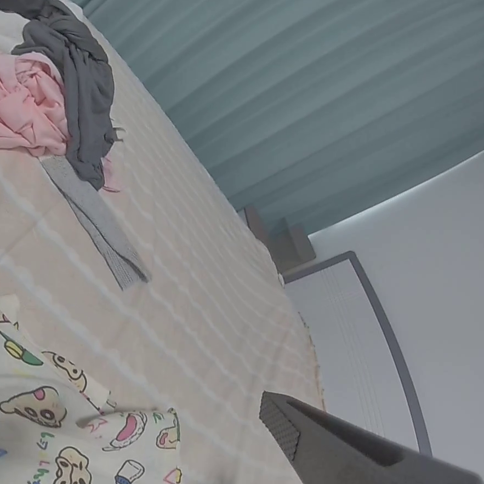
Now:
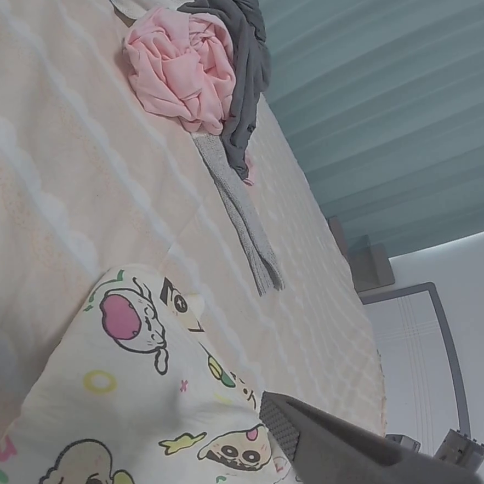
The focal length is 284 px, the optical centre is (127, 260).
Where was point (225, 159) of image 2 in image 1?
[73, 174]
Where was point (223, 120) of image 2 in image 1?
[66, 141]
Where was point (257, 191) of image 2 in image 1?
[126, 196]
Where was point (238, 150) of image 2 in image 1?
[85, 164]
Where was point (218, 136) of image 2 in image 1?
[63, 156]
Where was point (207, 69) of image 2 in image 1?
[39, 101]
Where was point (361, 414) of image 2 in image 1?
[287, 384]
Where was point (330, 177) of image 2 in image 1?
[237, 169]
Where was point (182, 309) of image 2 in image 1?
out of view
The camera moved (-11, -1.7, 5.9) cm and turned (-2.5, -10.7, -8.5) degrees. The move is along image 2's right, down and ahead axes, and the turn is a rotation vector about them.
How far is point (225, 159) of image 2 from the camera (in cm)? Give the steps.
Match in image 1: (73, 174)
Lens distortion: too large to triangulate
Estimated depth ≈ 34.1 cm
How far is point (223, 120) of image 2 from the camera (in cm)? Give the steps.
Match in image 1: (66, 141)
Lens distortion: too large to triangulate
Estimated depth ≈ 32.7 cm
